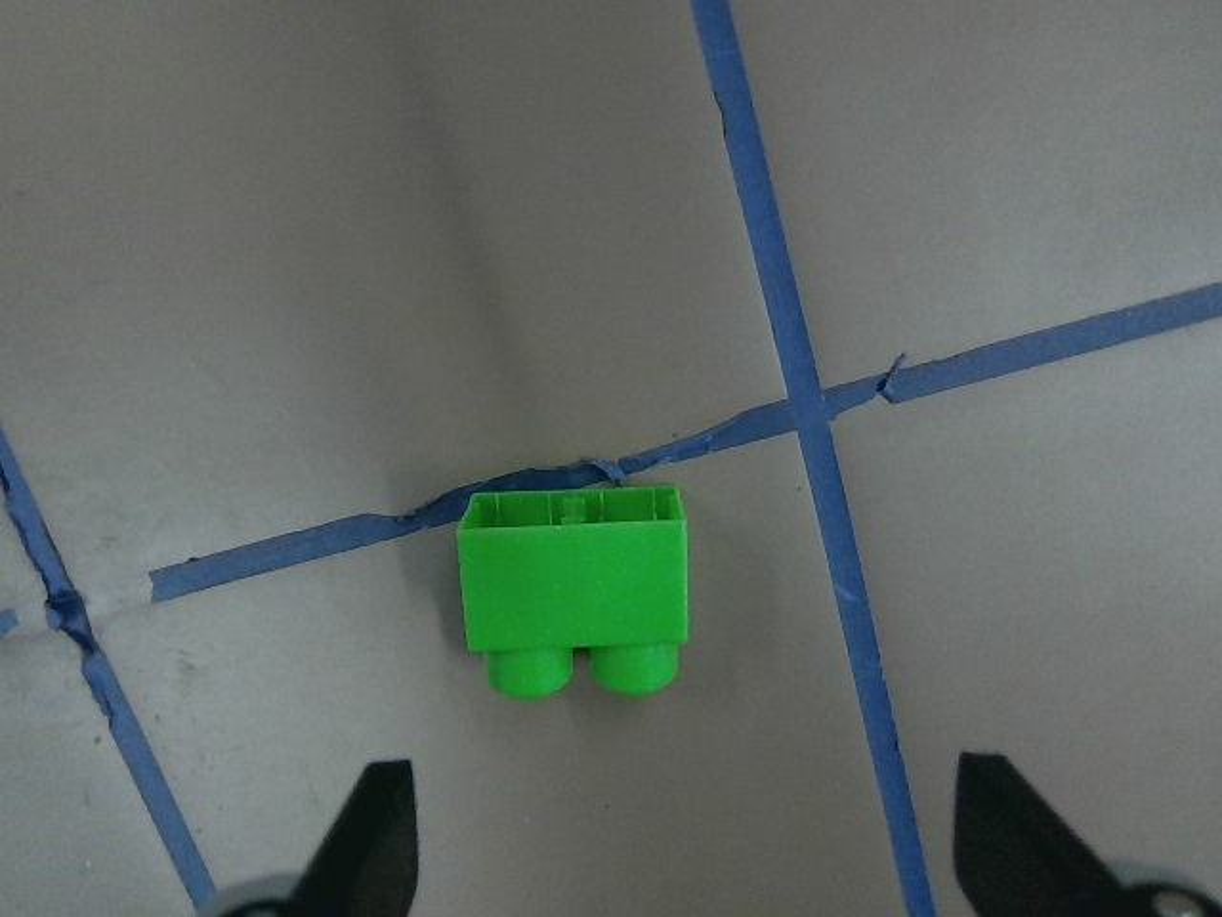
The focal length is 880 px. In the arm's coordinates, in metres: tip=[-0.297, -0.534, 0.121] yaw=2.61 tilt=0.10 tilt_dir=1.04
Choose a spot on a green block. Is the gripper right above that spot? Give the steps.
Green block: pixel (571, 593)
Going straight down, the gripper lands at: (659, 609)
Error right in the picture ~ -0.025 m
Error up in the picture ~ 0.005 m
Picture right, in the arm's axes = (cos(yaw), sin(yaw)) = (cos(2.61), sin(2.61)) = (-0.862, 0.507)
Picture up, in the arm's axes = (-sin(yaw), cos(yaw)) = (-0.507, -0.862)
Move = error right * picture right + error up * picture up = -0.025 * (-0.862, 0.507) + 0.005 * (-0.507, -0.862) = (0.019, -0.017) m
New position = tip + move = (-0.297, -0.534) + (0.019, -0.017) = (-0.278, -0.551) m
Distance to move = sqrt(0.019**2 + (-0.017)**2) = 0.025 m
Lined up (within 0.02 m)? 0.025 >= 0.02, so no
